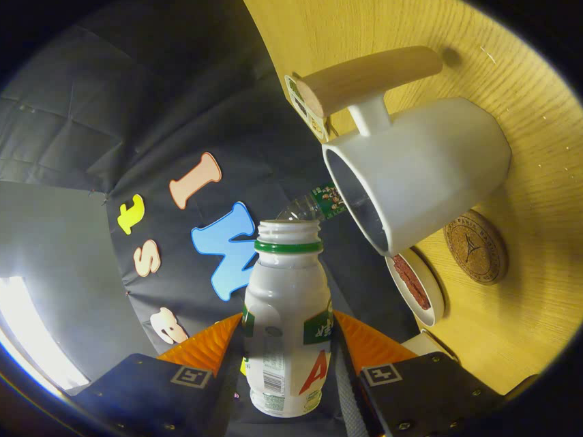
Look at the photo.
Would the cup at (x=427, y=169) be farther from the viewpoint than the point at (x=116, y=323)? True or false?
False.
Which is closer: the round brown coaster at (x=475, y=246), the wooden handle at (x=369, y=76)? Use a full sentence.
For the round brown coaster at (x=475, y=246) versus the wooden handle at (x=369, y=76), closer to the camera is the wooden handle.
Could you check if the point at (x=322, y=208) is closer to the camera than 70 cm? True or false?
True.
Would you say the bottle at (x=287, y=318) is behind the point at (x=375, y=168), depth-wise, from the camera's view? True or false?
True.
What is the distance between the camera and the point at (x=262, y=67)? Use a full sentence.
The distance from the camera to the point at (x=262, y=67) is 77.8 cm.
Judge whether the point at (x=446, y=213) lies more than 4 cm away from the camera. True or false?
True.
